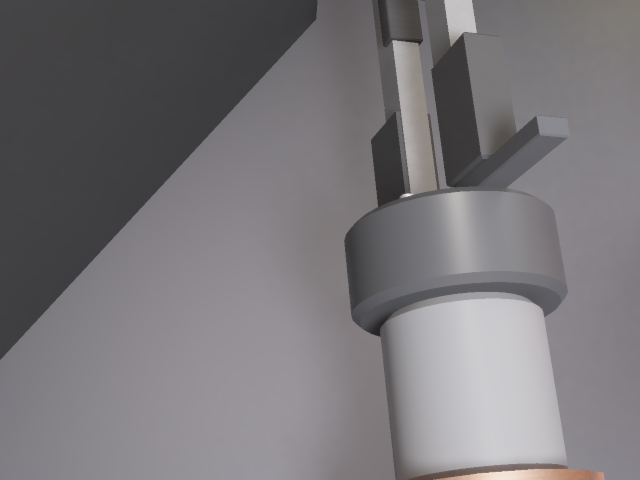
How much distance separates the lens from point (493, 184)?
309 mm

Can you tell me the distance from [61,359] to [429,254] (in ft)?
0.490

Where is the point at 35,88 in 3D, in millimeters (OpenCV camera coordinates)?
(-80, -43, 302)

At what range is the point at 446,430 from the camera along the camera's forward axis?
293 mm

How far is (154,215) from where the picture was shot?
0.410 m

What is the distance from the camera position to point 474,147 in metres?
0.309

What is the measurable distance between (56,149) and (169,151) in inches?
3.02

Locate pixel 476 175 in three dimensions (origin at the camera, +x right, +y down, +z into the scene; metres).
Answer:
(0.045, -0.019, 0.311)

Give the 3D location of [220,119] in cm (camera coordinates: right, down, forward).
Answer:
(-4.0, -4.8, 42.8)

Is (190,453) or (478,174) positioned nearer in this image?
(478,174)

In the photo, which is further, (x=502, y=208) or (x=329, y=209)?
(x=329, y=209)

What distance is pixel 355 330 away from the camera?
39.0 centimetres

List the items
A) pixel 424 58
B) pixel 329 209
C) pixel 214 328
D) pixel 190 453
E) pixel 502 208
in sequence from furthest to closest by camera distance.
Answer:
pixel 424 58 > pixel 329 209 > pixel 214 328 > pixel 190 453 > pixel 502 208

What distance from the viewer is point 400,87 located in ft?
1.205

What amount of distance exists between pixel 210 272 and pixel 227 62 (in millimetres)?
79

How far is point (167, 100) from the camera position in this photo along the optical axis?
1.239 feet

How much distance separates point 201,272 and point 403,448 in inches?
4.96

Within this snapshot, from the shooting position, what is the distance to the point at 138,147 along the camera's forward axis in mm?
378

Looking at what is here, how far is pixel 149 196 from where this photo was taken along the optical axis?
1.340ft

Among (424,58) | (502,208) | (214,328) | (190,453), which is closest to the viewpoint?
(502,208)

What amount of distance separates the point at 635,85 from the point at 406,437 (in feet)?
0.732

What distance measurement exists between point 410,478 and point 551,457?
39mm
